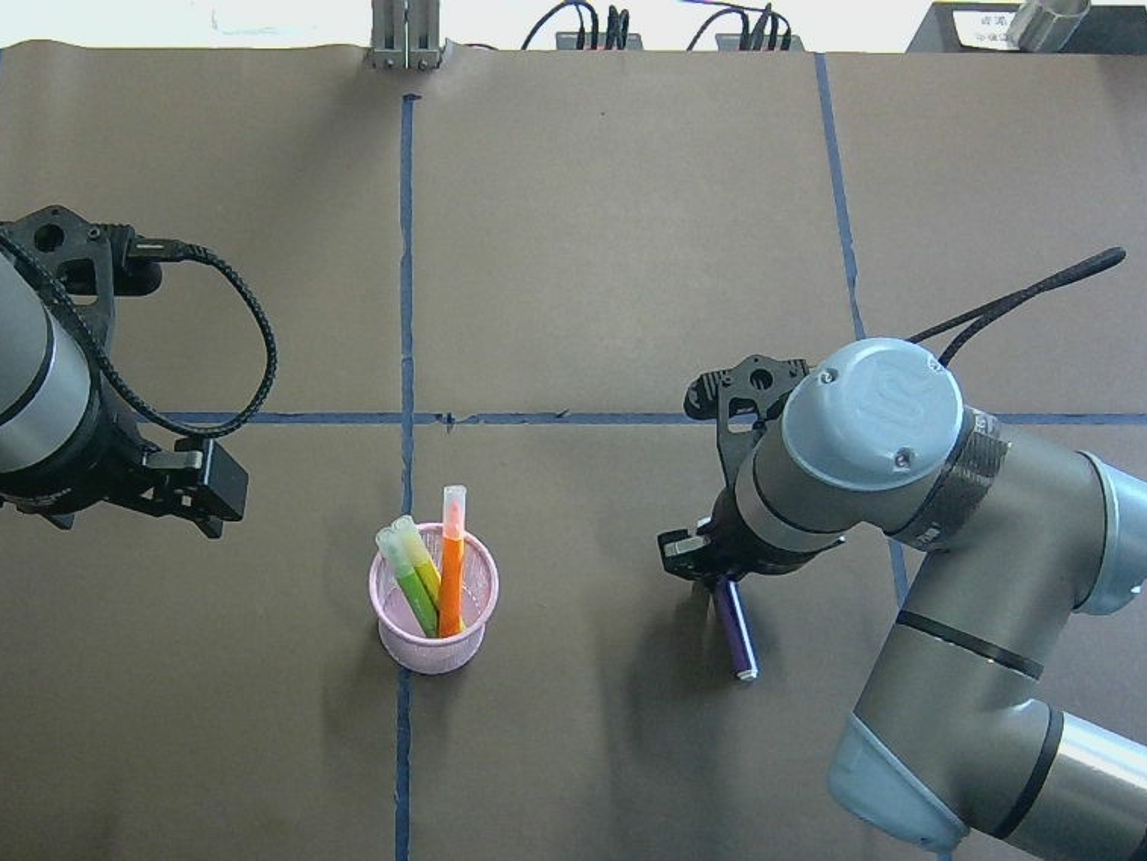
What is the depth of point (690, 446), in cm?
88.9
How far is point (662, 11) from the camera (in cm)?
120.2
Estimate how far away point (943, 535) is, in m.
0.550
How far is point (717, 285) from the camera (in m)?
0.944
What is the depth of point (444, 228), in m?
0.968
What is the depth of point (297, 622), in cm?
83.4
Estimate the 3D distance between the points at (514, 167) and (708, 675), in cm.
50.1
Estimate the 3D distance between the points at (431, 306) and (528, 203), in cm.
14.4
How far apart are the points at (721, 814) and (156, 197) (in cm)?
72.6
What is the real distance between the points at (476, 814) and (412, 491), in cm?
26.2
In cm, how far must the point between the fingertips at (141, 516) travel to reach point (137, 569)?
22.9
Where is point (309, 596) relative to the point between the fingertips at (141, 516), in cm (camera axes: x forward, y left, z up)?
20.9, -7.7, -5.8
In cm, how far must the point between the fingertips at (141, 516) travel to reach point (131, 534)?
23.6
